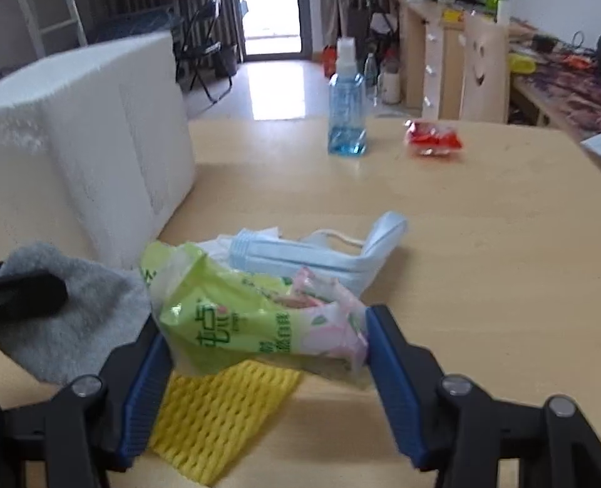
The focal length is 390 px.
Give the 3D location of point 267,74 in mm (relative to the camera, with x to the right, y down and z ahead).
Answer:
(-280, -1491, 3138)

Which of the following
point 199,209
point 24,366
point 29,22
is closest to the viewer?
point 24,366

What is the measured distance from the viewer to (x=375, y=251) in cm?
22.0

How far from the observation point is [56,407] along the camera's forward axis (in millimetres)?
61

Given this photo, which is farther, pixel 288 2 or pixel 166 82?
pixel 288 2

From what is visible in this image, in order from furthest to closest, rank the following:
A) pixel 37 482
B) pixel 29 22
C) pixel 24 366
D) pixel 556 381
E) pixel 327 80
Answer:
1. pixel 327 80
2. pixel 29 22
3. pixel 556 381
4. pixel 37 482
5. pixel 24 366

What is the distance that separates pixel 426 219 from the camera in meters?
0.330

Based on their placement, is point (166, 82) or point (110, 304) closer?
point (110, 304)

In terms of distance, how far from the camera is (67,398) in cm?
6.5

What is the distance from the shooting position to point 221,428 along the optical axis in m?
0.183

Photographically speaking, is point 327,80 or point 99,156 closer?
point 99,156

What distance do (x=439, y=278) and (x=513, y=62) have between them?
67.6 cm

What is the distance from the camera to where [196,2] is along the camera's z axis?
3.022 metres

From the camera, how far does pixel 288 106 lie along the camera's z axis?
8.266ft

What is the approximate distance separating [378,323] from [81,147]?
0.643 ft

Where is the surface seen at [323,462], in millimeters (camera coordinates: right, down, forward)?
(14, 115, 179)

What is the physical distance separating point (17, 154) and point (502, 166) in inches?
18.38

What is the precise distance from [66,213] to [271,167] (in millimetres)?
235

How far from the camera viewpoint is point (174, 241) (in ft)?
1.052

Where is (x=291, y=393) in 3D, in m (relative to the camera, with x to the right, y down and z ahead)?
(-0.004, 0.088, 0.213)

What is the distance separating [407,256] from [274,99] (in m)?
2.574

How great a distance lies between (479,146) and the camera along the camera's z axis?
0.431m

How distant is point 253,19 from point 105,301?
3.886 metres
